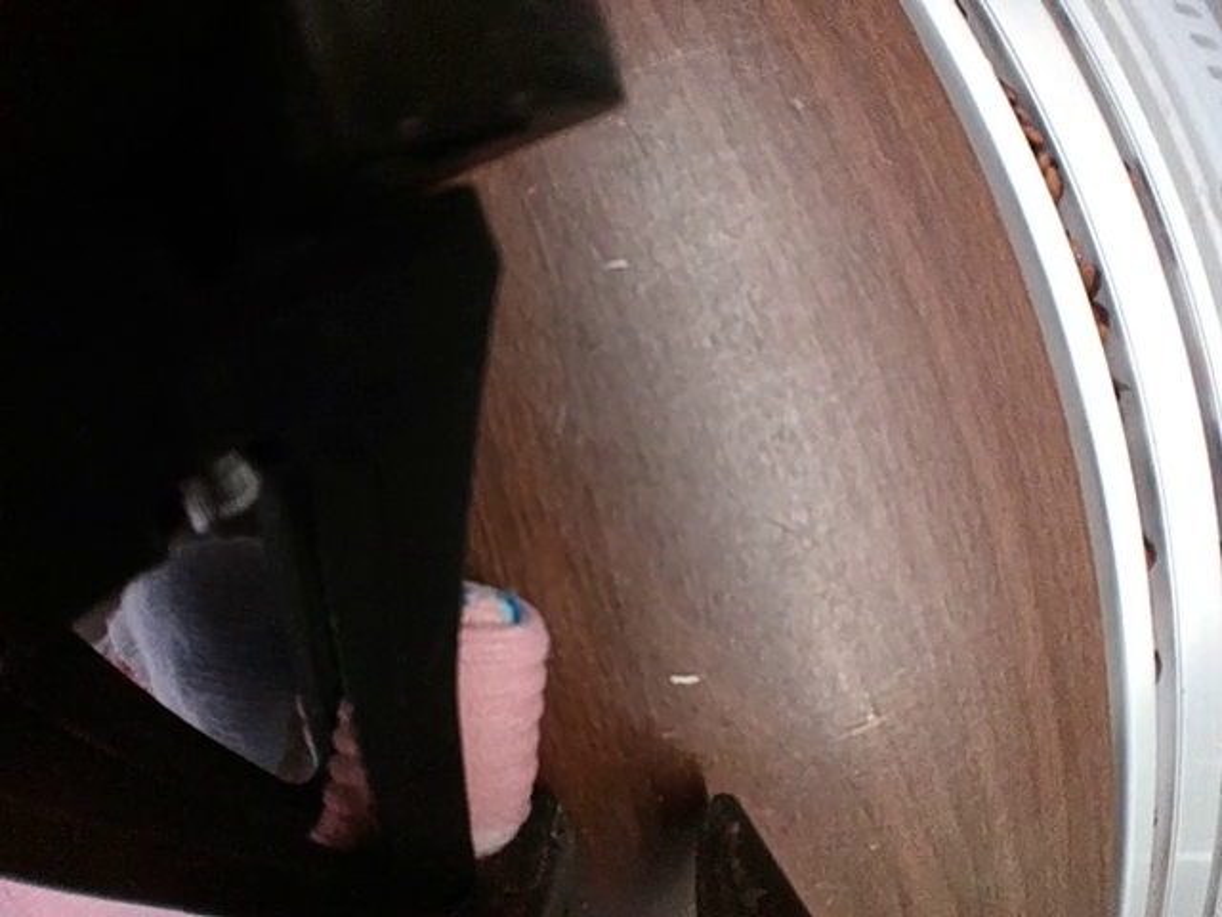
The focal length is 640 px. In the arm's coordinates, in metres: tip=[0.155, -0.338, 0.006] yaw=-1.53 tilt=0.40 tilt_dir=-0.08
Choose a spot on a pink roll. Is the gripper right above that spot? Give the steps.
Pink roll: at (499, 707)
Where the gripper would land: (633, 795)
Offset right in the picture ≈ -0.018 m
Offset up in the picture ≈ 0.025 m
Picture right, in the arm's axes = (cos(yaw), sin(yaw)) = (cos(-1.53), sin(-1.53)) = (0.041, -0.999)
Picture up, in the arm's axes = (-sin(yaw), cos(yaw)) = (0.999, 0.041)
Move = offset right × picture right + offset up × picture up = -0.018 × (0.041, -0.999) + 0.025 × (0.999, 0.041) = (0.024, 0.019) m
Target = tip + move = (0.155, -0.338) + (0.024, 0.019) = (0.179, -0.319) m
Length of the move = √(0.024² + 0.019²) = 0.031 m
Lined up (within 0.02 m)? 0.031 ≥ 0.02, so no
